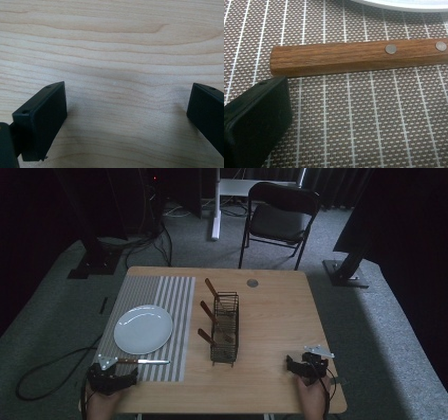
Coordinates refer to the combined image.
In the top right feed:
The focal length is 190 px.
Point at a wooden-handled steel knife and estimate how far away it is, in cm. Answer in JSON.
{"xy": [364, 55], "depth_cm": 9.7}
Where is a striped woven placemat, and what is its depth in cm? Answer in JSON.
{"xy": [355, 116], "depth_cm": 9.5}
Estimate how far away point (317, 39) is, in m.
0.115
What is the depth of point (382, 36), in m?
0.116
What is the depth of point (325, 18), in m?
0.122
